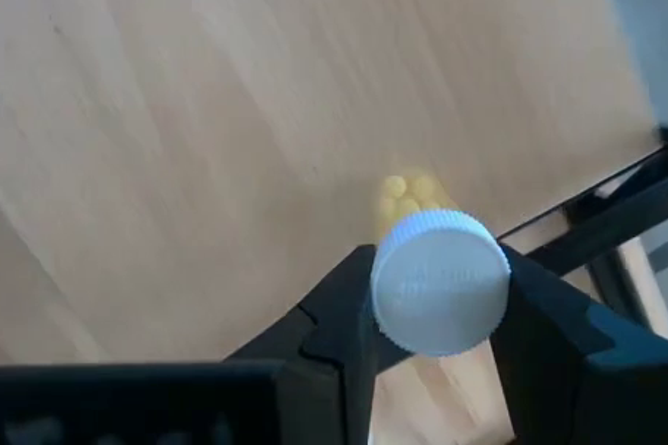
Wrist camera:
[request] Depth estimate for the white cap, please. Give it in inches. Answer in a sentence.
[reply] I'd estimate 3.4 inches.
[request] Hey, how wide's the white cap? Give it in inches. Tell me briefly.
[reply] Roughly 1.0 inches.
